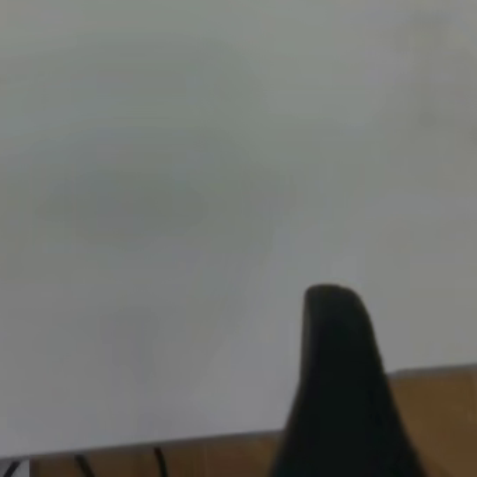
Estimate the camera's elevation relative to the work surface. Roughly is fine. The lens's height over the work surface is 48 centimeters.
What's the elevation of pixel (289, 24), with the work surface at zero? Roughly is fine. Relative to the work surface, the height of pixel (289, 24) is 0 centimeters.
